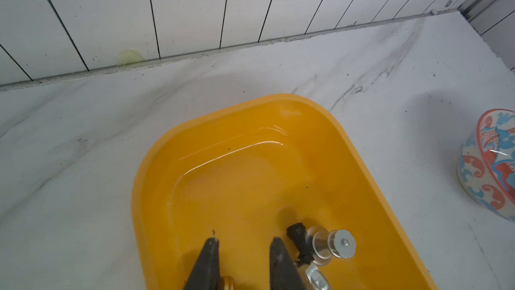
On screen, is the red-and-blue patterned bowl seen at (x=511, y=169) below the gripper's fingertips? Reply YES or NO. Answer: NO
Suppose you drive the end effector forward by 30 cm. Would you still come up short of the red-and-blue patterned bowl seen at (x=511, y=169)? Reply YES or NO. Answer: NO
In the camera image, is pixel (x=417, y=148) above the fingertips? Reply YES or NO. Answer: YES
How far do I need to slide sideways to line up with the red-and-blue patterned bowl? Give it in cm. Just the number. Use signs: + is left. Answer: -31.4
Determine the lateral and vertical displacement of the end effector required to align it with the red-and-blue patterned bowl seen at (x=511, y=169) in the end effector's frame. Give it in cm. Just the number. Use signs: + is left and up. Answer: [-31.4, -9.0]
